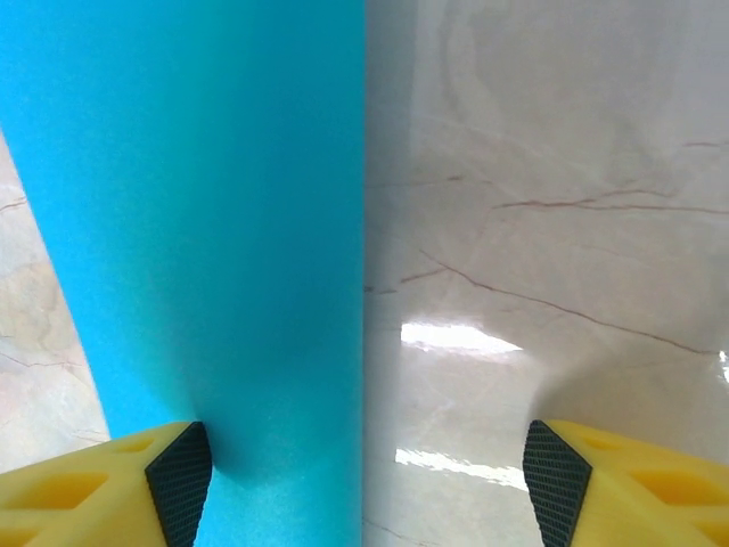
The z-distance from the camera to the point at (231,323) is 3.5 inches.
The real-world distance between the point at (594,307) and the point at (673,528) is approximately 1.4 inches.
Looking through the camera, the point at (127,528) is about 2.5 inches away.
From the lens, the point at (671,490) is about 2.7 inches away.
The camera depth at the point at (594,307) is 3.1 inches.
The distance between the camera and the point at (673,528) comes out to 2.1 inches.
